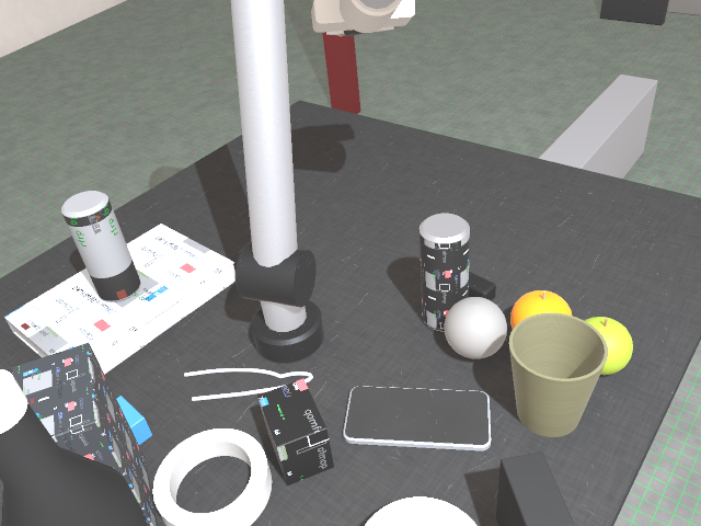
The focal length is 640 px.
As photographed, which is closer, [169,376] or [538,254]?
[169,376]

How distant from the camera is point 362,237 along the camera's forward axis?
35.62 inches

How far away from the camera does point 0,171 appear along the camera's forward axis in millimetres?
2552

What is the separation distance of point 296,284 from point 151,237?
1.095ft

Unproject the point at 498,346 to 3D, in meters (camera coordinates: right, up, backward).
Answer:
(0.156, -0.088, -0.679)

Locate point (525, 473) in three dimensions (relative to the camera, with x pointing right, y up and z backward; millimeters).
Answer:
(134, -162, -495)

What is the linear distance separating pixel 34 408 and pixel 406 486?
1.062 feet

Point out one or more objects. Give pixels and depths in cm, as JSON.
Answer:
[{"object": "can", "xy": [443, 265], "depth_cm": 67.9}, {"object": "box", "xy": [296, 431], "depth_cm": 57.8}]

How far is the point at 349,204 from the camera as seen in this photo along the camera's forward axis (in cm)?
97.4

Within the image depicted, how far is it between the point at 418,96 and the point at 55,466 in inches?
100.28

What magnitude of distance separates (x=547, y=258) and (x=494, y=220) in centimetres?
10.5

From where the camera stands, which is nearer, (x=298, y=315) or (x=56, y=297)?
(x=298, y=315)

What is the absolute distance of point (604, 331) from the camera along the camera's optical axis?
645mm

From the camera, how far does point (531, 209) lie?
91.7 centimetres

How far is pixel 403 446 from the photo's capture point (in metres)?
0.624

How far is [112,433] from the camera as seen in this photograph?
51.4cm

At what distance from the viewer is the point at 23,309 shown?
31.74 inches

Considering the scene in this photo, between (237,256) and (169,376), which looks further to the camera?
(237,256)
